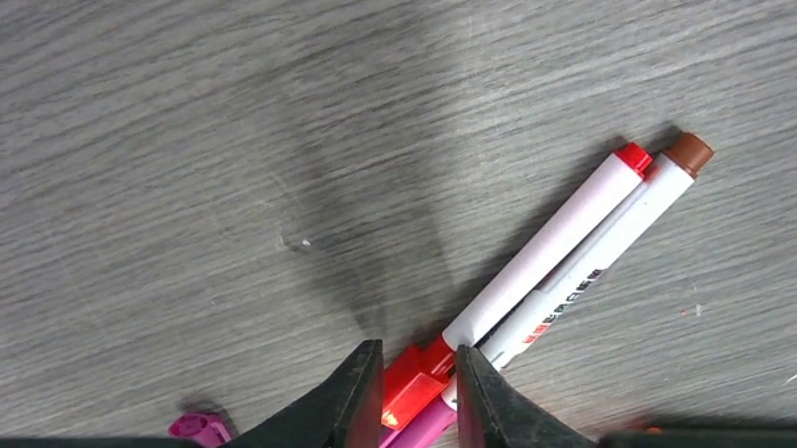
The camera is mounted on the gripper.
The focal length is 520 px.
fingers to the red cap at (415, 382) how far
No need to be exact.
1 cm
